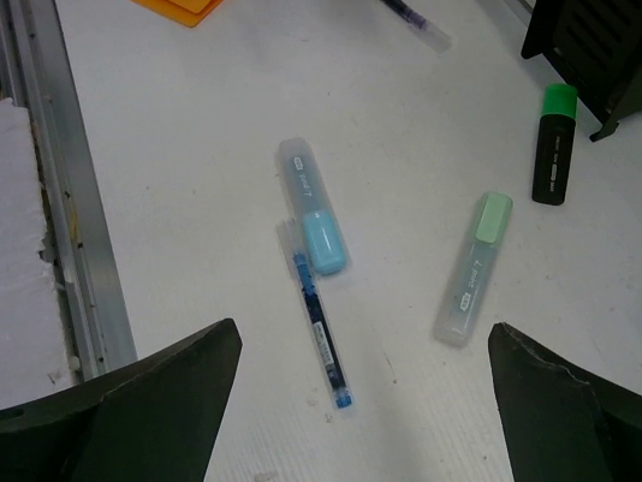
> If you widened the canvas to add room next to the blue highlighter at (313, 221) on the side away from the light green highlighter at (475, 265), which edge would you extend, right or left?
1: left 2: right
1
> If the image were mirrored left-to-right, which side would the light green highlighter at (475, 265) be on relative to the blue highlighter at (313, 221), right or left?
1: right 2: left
2
